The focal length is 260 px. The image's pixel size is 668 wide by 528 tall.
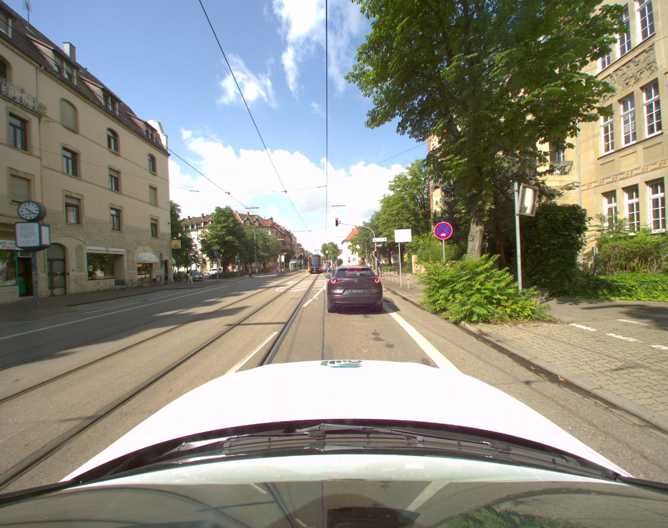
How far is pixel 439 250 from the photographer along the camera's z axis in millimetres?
17935

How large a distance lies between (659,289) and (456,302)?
21.0ft

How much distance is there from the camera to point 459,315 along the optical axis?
253 inches

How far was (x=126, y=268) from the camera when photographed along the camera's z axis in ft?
77.6

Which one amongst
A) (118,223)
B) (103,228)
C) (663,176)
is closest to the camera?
(663,176)

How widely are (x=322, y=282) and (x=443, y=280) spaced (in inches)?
578

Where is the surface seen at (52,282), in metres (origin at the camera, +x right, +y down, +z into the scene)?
(-18.78, 1.19, 17.35)

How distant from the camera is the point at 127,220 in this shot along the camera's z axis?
2401cm

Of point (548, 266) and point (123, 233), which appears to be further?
point (123, 233)

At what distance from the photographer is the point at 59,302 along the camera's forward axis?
14.6 meters

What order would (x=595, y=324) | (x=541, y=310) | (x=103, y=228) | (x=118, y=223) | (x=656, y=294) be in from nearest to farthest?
1. (x=595, y=324)
2. (x=541, y=310)
3. (x=656, y=294)
4. (x=103, y=228)
5. (x=118, y=223)

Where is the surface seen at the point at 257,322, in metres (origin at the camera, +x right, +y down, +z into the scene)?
(-2.12, 1.60, 7.14)

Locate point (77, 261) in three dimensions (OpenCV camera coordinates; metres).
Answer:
(-18.72, -0.22, 18.97)

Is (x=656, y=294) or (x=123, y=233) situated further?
(x=123, y=233)

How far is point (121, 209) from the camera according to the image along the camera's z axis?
2339 centimetres

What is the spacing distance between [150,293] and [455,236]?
73.8 feet

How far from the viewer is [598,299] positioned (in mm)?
7683

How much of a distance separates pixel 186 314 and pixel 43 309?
30.7ft

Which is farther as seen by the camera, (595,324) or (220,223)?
(220,223)

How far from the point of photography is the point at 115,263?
76.5 feet

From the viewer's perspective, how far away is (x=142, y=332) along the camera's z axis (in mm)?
6644

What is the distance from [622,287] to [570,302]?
2.05 m

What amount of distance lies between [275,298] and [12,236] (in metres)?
16.3
